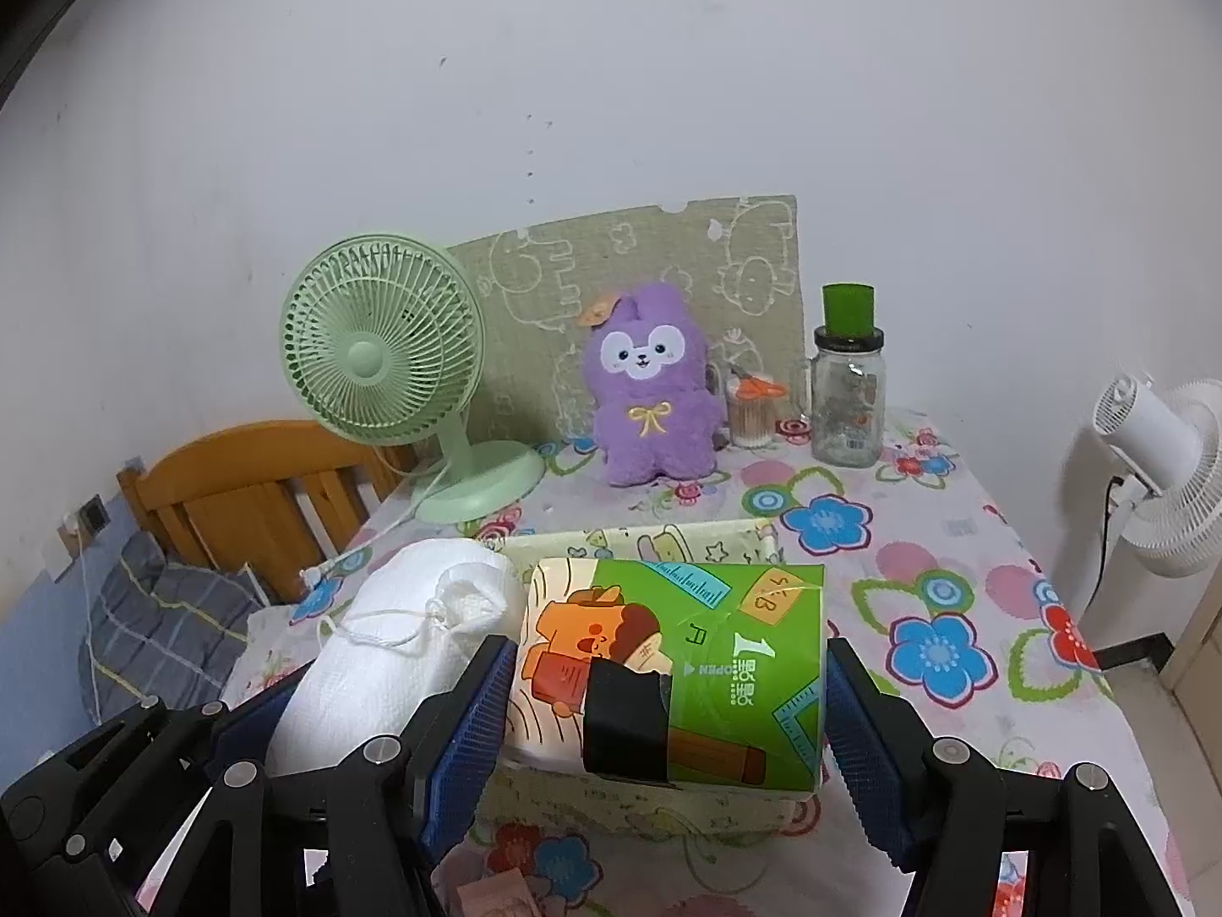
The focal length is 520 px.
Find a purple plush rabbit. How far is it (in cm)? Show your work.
Pixel: (658, 416)
Opposite edges: (592, 393), (705, 376)
Size in the image = √((705 - 592)² + (393 - 376)²) = 114 px
Real size ≈ 12.2 cm
Distance from the camera = focal length × real size / size in the image = 520 × 12.2 / 114 = 55.6 cm
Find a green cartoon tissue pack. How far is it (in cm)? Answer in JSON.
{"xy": [681, 674], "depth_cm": 10.2}
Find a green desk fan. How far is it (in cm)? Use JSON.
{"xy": [381, 320], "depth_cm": 38.4}
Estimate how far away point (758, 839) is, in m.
0.231
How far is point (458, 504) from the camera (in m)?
0.545
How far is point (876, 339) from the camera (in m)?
0.457
